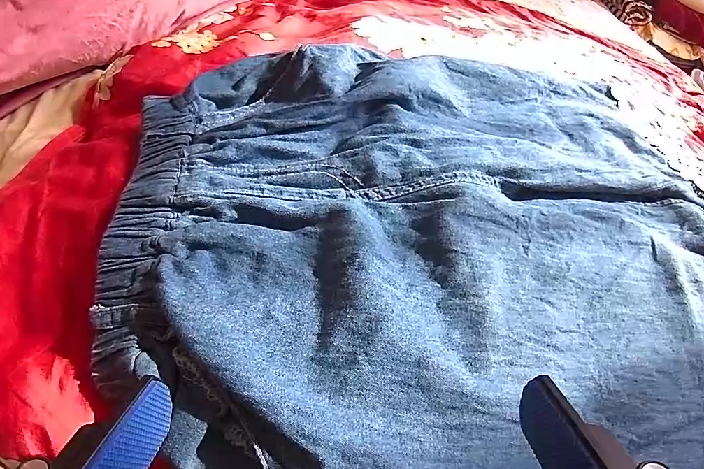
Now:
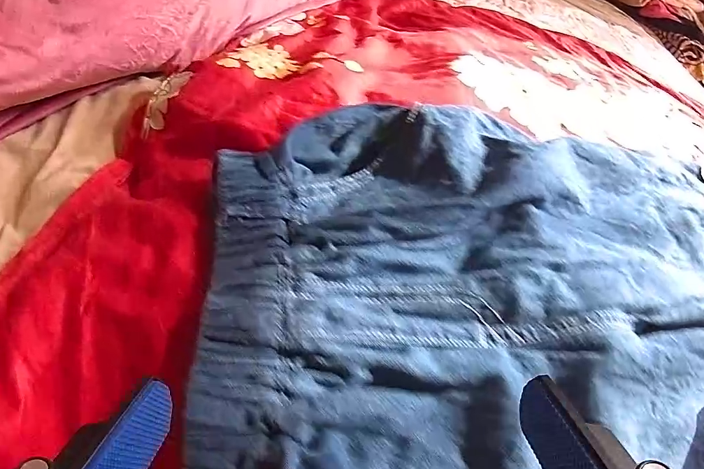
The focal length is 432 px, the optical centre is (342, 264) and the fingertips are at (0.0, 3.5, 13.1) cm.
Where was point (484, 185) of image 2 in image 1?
[349, 91]
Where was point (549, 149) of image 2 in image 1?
[414, 63]
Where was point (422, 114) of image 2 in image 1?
[303, 51]
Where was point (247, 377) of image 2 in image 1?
[146, 223]
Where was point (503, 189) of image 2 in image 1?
[362, 89]
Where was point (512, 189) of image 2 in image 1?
[369, 88]
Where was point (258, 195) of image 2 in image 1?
[171, 121]
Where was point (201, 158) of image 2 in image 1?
[137, 112]
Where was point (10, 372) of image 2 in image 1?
out of view
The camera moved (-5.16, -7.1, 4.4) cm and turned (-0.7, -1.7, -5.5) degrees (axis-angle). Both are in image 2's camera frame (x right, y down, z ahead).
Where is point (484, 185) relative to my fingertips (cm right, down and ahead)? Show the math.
Same point in image 1: (349, 91)
Lens distortion: small
With the camera's turn undone = (349, 91) rotated by (0.7, 1.7, 5.5) degrees = (379, 87)
Shift in x = 379 − 484 = -105 px
Pixels from centre = 379 − 342 = 37 px
Depth = (focal length × move right − pixels from centre × move ahead) ÷ shift = (432 × (-5.16) − 37 × 4.4) ÷ (-105) = (-2229.12 − 162.8) ÷ (-105) = -2391.92 ÷ (-105) = 22.8 cm
Right of the camera ≈ 7.9 cm
Down from the camera ≈ -4.4 cm
From the fingertips = (right, down, depth) − fingertips = (7.9, -4.4, 22.8) − (0.0, 3.5, 13.1) = (7.9, -7.9, 9.7) cm
Between the fingers? no
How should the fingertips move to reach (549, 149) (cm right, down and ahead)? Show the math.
Same point in image 1: (414, 63)
Lens distortion: too large to triangulate
Depth ≈ 23.1 cm
Right of the camera ≈ 12.4 cm
Down from the camera ≈ -6.9 cm
From the fingertips = (right, down, depth) − fingertips = (12.4, -6.9, 23.1) − (0.0, 3.5, 13.1) = (12.4, -10.4, 10.0) cm
Between the fingers? no
